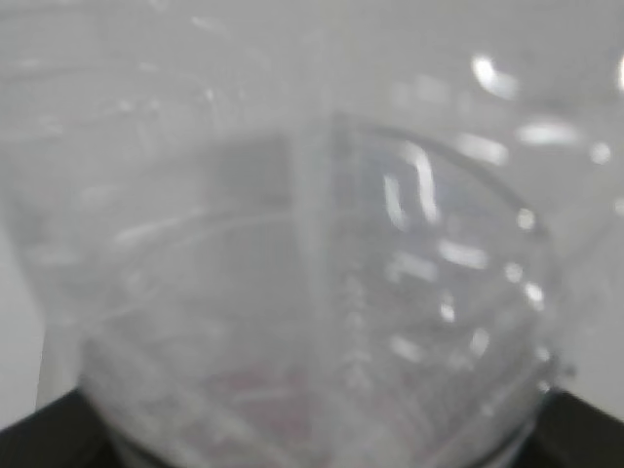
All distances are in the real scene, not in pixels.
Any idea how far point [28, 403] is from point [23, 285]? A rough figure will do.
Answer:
Around 0.09 m
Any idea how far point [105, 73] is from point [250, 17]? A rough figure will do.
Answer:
Around 0.14 m
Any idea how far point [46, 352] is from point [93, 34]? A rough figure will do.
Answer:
Around 0.27 m
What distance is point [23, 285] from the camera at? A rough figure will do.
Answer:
Around 0.36 m
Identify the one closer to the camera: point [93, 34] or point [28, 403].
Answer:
Point [28, 403]
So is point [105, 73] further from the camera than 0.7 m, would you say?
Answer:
No
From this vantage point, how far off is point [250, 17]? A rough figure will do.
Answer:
Around 0.43 m
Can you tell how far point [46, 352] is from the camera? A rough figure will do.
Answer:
Around 0.38 m
